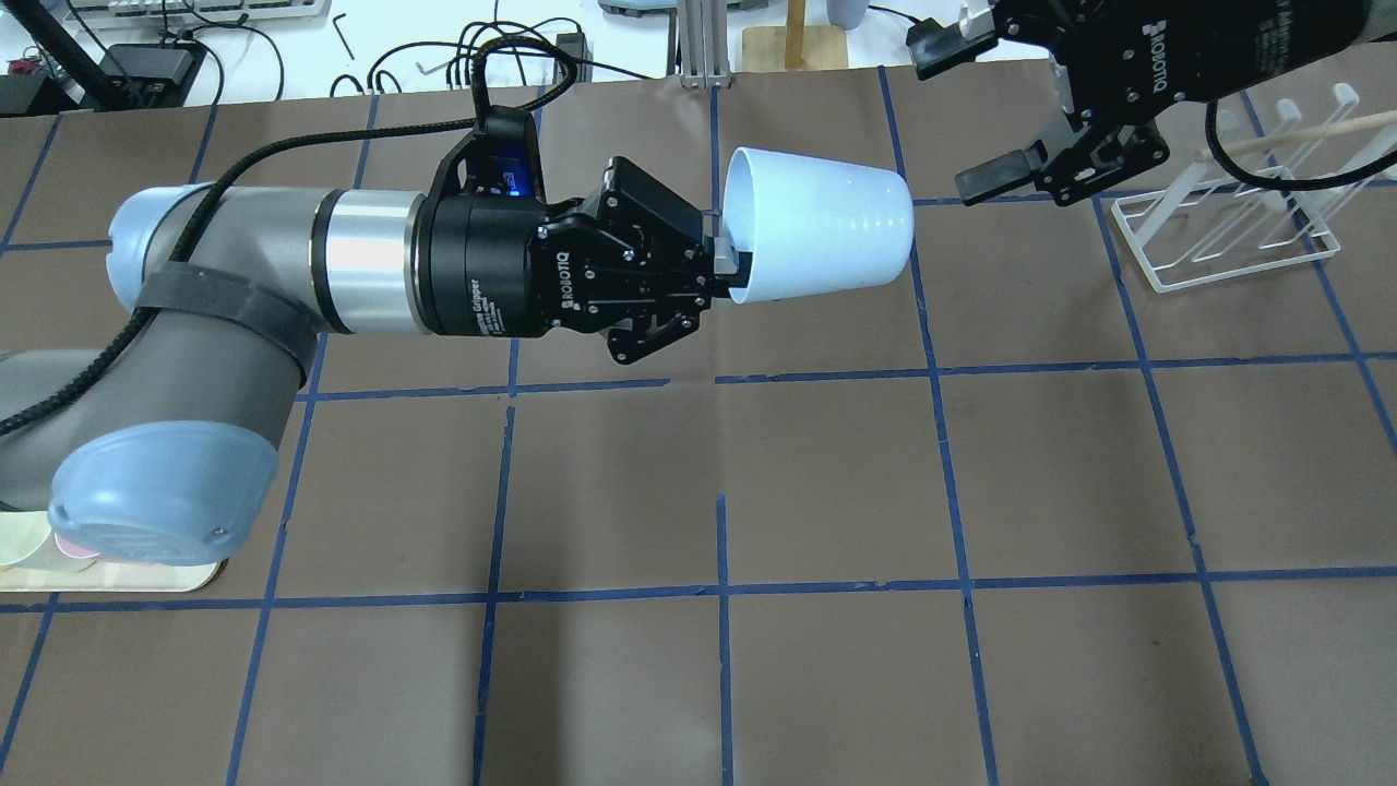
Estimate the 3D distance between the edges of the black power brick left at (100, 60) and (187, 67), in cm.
12.6
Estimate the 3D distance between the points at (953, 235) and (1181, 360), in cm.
29.3
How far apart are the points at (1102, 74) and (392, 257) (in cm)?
35.3
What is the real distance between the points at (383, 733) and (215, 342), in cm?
54.7
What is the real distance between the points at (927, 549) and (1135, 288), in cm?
41.5
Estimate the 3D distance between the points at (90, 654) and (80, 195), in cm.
64.2
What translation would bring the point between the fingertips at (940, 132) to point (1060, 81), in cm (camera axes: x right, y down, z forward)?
5.4, -1.9, -1.9
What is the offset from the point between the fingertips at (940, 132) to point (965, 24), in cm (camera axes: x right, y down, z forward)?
-0.5, -3.2, -5.2
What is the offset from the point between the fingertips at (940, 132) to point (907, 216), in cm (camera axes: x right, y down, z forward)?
-2.5, 5.1, -2.8
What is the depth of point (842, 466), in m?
0.83
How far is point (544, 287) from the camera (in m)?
0.40
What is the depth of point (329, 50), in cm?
125.2
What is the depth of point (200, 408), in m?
0.33
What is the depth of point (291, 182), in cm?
105.0
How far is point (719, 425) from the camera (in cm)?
86.4
